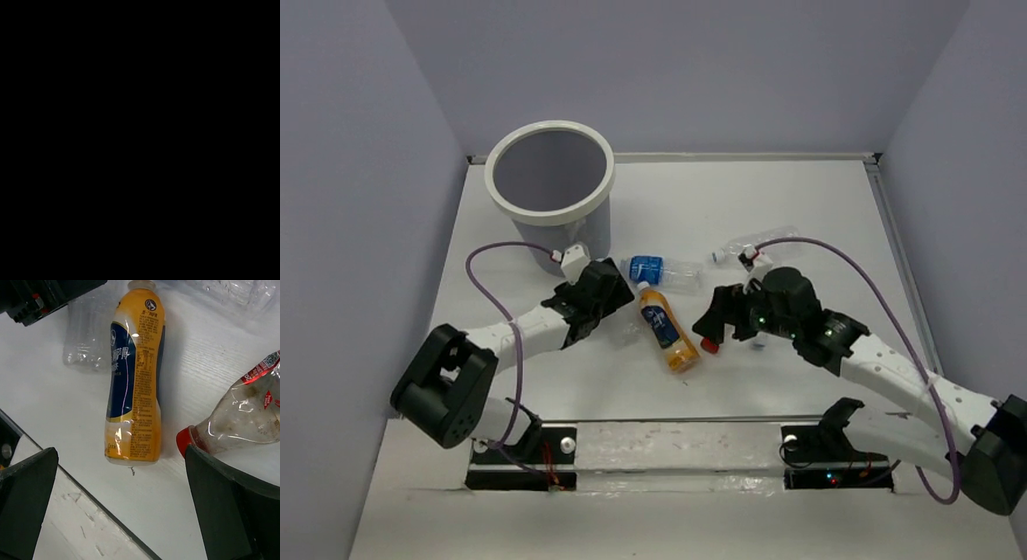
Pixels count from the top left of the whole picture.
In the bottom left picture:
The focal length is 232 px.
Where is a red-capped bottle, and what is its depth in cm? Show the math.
Location: (256, 417)
Edges: (245, 373), (279, 440)
Span in the image = sqrt((279 - 245)^2 + (440 - 373)^2) = 75 px
Actual span: about 6.5 cm
Depth = focal length * actual span / span in the image = 232 * 6.5 / 75 = 20.1 cm
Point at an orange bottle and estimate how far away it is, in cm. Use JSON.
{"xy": [134, 379], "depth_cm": 24.1}
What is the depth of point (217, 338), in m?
0.250
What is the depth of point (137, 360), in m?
0.240
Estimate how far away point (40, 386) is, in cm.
40.9
